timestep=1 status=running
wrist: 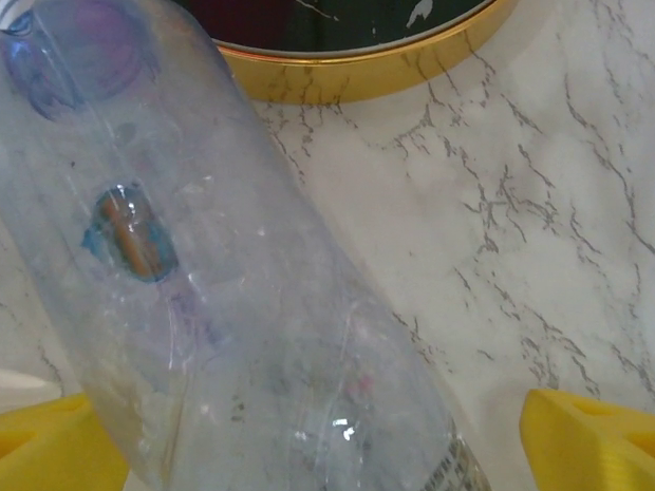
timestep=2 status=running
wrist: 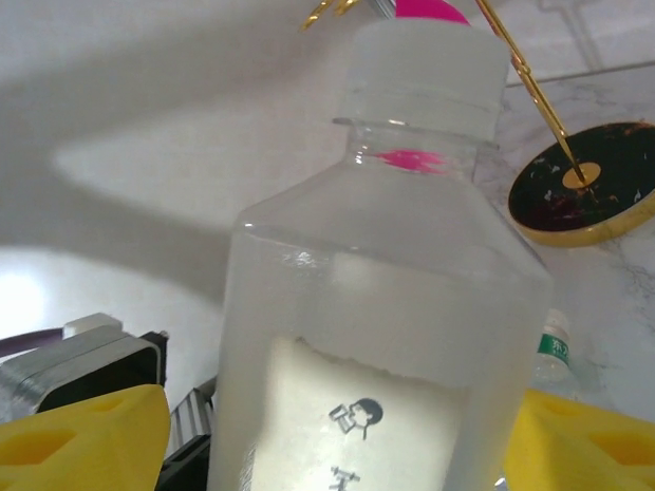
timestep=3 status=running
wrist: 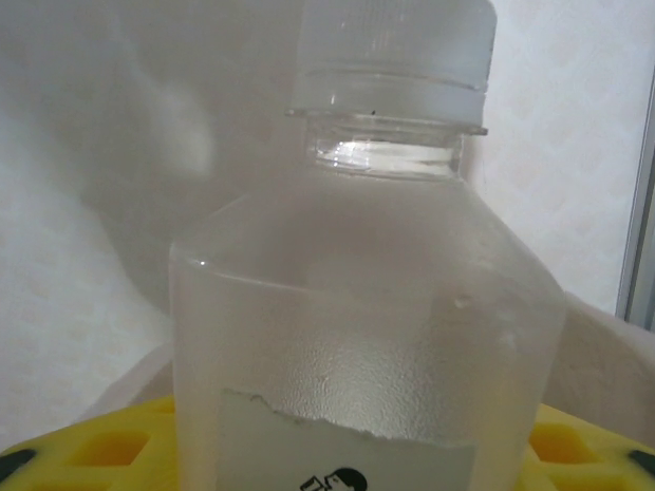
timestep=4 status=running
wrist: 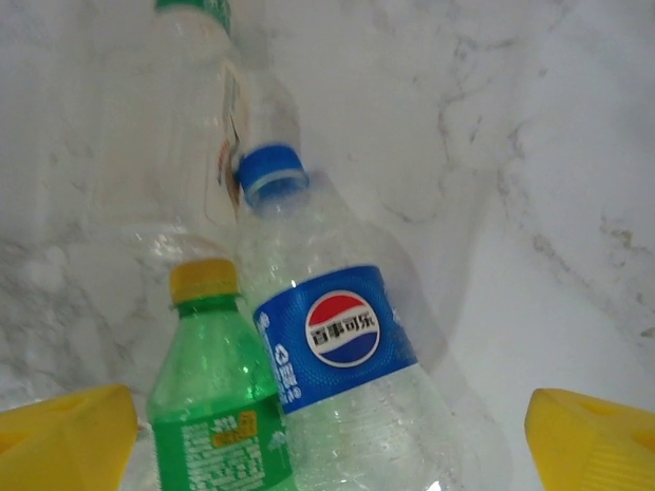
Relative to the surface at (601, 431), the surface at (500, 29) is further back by 5.2 inches.
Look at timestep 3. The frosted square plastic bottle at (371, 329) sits 2.3 inches from the camera.
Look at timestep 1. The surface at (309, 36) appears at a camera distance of 4.2 inches.
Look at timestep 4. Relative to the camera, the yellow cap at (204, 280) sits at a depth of 7.0 inches.
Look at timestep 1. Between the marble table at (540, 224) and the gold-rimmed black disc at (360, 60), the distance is 2.7 inches.
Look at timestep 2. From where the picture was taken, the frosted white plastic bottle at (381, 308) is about 2.7 inches away.
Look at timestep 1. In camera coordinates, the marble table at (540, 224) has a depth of 4.7 inches.
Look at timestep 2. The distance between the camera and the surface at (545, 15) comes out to 21.1 inches.
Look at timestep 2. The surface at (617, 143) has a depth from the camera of 16.3 inches.
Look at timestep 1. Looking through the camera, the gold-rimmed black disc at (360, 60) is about 4.2 inches away.
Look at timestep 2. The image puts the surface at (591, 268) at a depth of 14.5 inches.
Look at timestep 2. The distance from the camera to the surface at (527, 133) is 22.1 inches.
